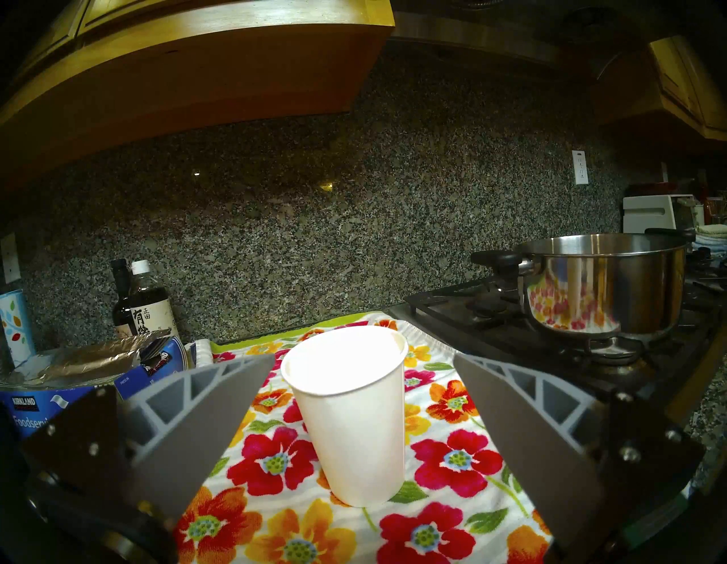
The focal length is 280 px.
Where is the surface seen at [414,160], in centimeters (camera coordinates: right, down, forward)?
(12.5, -29.2, 64.0)

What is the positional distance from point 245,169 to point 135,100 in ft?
0.774

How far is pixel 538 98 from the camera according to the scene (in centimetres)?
71.4

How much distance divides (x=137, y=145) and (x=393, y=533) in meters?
0.730

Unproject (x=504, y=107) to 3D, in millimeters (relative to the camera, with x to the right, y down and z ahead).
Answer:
(390, -483, 686)

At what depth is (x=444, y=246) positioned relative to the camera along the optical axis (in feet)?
2.276

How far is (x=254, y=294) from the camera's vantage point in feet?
1.919

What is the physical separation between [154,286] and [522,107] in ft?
3.305

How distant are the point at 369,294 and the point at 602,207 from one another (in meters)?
0.904

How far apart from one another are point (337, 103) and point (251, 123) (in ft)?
0.607

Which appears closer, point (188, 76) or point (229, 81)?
point (188, 76)

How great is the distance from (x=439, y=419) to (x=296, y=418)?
151 millimetres

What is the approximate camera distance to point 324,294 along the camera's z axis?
0.628 meters

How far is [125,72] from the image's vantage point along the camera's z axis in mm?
275

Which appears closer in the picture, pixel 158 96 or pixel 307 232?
pixel 158 96

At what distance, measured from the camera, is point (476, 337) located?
0.377 metres

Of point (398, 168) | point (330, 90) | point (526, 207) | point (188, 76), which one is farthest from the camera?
point (526, 207)

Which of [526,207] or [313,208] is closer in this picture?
[313,208]

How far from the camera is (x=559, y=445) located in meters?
0.055

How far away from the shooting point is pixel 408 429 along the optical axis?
24.7cm

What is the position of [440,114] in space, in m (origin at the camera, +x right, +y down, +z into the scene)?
(0.192, -0.416, 0.640)

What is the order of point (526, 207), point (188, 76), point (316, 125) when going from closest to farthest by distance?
point (188, 76) < point (316, 125) < point (526, 207)

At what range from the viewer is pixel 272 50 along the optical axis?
1.111 ft
